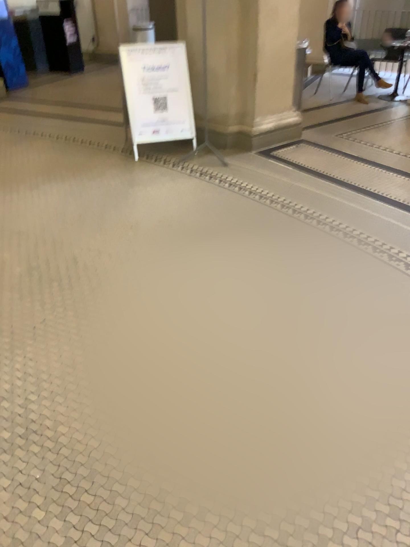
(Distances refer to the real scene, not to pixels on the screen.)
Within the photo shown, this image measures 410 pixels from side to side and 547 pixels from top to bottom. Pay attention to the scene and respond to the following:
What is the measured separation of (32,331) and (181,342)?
79cm

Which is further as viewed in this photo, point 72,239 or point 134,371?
point 72,239

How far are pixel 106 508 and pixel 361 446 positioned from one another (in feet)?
3.20

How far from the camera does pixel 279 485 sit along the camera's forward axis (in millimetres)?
1643

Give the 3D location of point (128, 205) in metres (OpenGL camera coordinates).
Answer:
(-0.63, 0.54, -3.67)

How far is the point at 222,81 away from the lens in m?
4.64

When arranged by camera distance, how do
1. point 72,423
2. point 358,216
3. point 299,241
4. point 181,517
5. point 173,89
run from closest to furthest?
point 181,517 → point 72,423 → point 299,241 → point 358,216 → point 173,89

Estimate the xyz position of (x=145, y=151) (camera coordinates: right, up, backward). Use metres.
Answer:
(-0.63, 1.25, -4.73)

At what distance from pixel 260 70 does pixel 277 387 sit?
146 inches

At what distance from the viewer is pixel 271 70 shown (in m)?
4.91

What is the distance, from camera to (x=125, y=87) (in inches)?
177

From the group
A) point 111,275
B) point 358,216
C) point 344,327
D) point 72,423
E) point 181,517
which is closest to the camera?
point 181,517

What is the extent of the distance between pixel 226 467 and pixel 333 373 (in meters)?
0.70

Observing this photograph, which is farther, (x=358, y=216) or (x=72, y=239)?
(x=358, y=216)

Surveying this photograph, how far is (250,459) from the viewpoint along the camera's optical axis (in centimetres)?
173

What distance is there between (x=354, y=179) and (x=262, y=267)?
1.69 meters

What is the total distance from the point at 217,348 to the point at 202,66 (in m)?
3.41

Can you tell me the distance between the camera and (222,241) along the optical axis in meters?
3.15

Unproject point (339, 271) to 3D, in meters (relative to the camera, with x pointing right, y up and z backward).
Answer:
(0.82, 0.00, -2.79)

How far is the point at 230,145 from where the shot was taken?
475 centimetres

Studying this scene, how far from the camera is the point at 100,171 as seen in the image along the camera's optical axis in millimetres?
4309

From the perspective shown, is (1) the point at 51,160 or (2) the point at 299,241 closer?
(2) the point at 299,241

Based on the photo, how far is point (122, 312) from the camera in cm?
251
